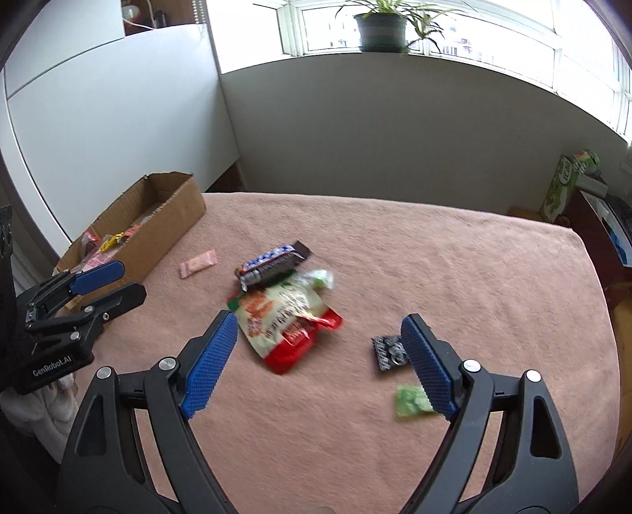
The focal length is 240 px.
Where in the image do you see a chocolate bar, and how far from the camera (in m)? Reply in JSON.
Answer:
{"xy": [272, 266], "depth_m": 0.220}

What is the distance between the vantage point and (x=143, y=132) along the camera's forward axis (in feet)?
1.312

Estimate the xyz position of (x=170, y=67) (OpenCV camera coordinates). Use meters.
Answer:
(-0.374, -0.461, 0.397)

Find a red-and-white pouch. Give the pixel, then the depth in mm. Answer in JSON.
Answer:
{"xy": [290, 322], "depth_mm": 185}

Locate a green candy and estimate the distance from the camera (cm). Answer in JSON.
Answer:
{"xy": [413, 401], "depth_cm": 13.8}

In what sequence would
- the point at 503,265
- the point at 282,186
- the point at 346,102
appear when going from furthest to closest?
1. the point at 282,186
2. the point at 346,102
3. the point at 503,265

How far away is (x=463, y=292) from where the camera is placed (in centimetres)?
19.6

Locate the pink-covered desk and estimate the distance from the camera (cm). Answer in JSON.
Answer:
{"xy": [434, 252], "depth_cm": 23.3}

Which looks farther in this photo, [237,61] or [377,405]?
[237,61]

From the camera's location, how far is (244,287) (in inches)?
8.27

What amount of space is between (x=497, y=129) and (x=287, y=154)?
656 mm

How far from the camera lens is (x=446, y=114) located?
51.3 centimetres

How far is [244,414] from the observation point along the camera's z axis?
5.72 inches

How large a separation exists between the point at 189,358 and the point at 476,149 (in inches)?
30.24

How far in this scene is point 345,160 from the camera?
0.707 m

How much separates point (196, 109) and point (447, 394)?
75.7 cm

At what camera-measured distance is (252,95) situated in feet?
2.013

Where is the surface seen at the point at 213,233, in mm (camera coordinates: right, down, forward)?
(-135, -21, 298)

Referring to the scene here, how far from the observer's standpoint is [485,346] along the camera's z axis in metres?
0.156

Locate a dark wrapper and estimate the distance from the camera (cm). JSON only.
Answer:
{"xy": [389, 352], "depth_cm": 16.6}

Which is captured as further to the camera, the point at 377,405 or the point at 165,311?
the point at 165,311

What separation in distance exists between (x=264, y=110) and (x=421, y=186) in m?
0.540
